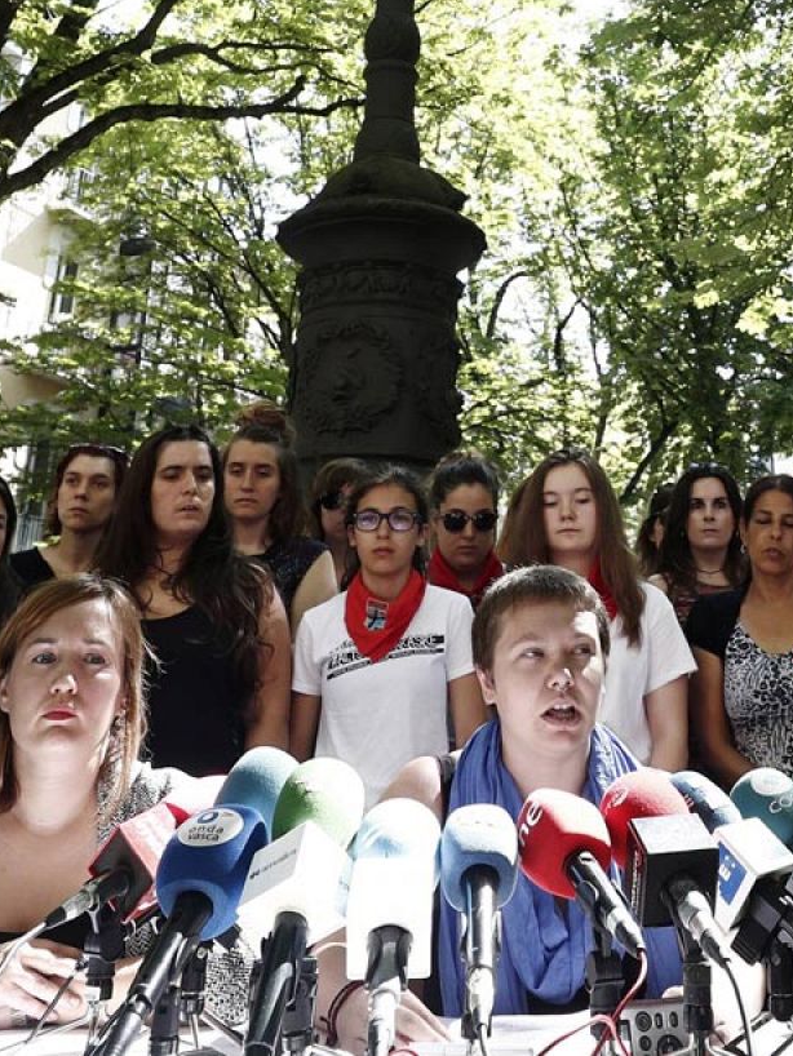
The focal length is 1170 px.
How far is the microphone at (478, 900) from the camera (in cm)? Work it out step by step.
Opposite edges: (478, 804), (478, 1055)
Real size across the line of sight ≈ 33.4 cm
Apparent size = 1055 − 804 = 251 px
Depth = focal length × real size / apparent size = 1170 × 33.4 / 251 = 155.7 cm
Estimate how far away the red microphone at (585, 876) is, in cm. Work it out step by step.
Opposite edges: (574, 794), (631, 957)
Real size across the line of sight ≈ 24.3 cm
Apparent size = √((631 − 574)² + (957 − 794)²) = 173 px
Depth = focal length × real size / apparent size = 1170 × 24.3 / 173 = 164.3 cm
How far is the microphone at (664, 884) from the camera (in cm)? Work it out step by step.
Opposite edges: (650, 769), (711, 962)
Real size across the line of sight ≈ 26.2 cm
Apparent size = √((711 − 650)² + (962 − 769)²) = 202 px
Depth = focal length × real size / apparent size = 1170 × 26.2 / 202 = 151.8 cm
